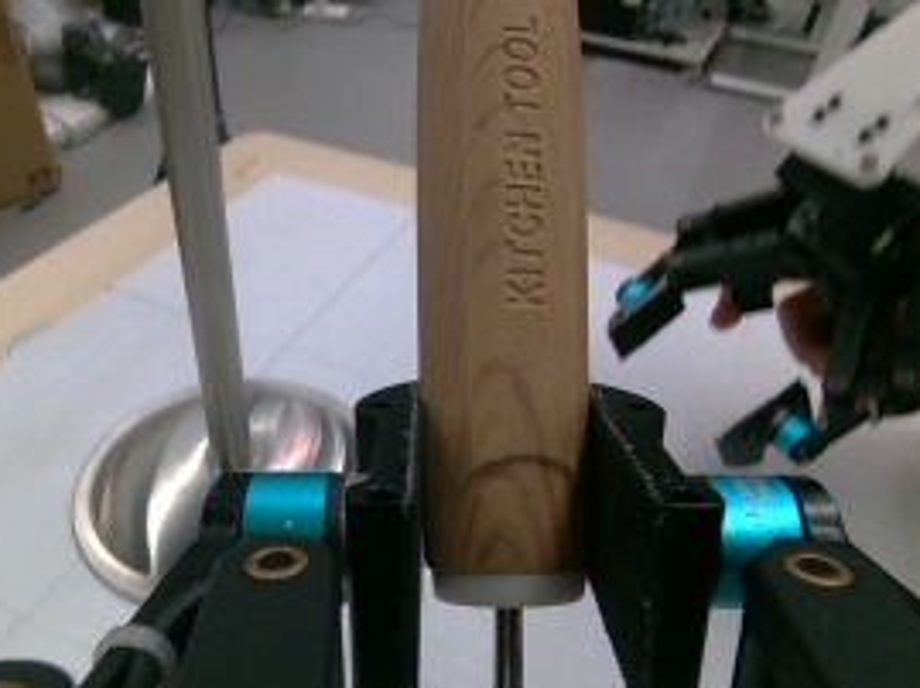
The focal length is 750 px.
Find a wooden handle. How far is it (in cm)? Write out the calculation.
Position in the image: (497, 128)
Endpoints: (418, 304), (586, 304)
Size in the image = 586 − 418 = 168 px
Actual size ≈ 2.0 cm
Depth = focal length × actual size ÷ size in the image = 750 × 2.0 ÷ 168 = 8.9 cm
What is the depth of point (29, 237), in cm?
167.1
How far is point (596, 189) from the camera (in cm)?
205.0
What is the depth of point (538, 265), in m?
0.089
